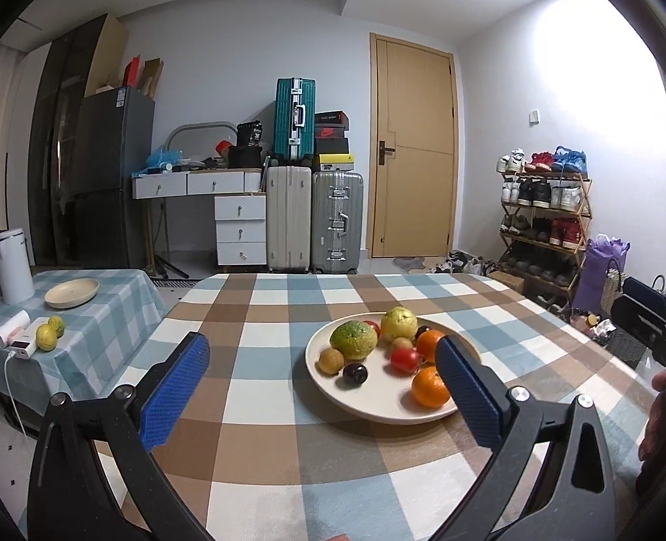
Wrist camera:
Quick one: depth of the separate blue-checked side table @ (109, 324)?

Around 0.52 metres

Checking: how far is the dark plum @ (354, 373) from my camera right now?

Around 0.26 metres

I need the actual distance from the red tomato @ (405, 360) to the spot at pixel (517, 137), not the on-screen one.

Around 2.29 metres

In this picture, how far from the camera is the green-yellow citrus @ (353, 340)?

Around 0.29 metres

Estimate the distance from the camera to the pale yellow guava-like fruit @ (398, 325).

Around 0.32 metres

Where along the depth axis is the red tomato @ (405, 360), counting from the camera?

Around 0.28 metres

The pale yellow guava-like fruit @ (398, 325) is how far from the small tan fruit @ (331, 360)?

Around 0.10 metres

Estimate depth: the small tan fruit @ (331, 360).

Around 0.27 metres

